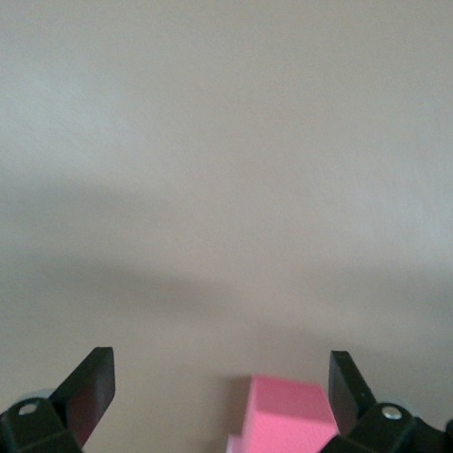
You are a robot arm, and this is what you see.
- Give the two-axis move, ignoring depth, that centers the gripper on the pink block at (289, 411). Give it in mm.
- Roughly 43 mm to the right and 81 mm down.
